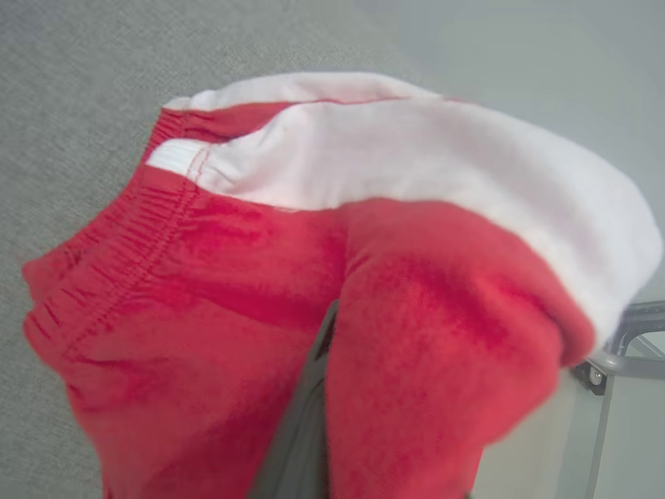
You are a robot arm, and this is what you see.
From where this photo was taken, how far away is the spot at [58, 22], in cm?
Approx. 15.7 centimetres
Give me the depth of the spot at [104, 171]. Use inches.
Approx. 5.9 inches
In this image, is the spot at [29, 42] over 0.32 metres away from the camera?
No
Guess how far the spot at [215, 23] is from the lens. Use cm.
Approx. 19.3 centimetres
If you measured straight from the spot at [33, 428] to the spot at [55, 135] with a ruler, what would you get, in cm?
Approx. 11.4 centimetres
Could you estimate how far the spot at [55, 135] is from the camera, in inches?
Approx. 5.7 inches
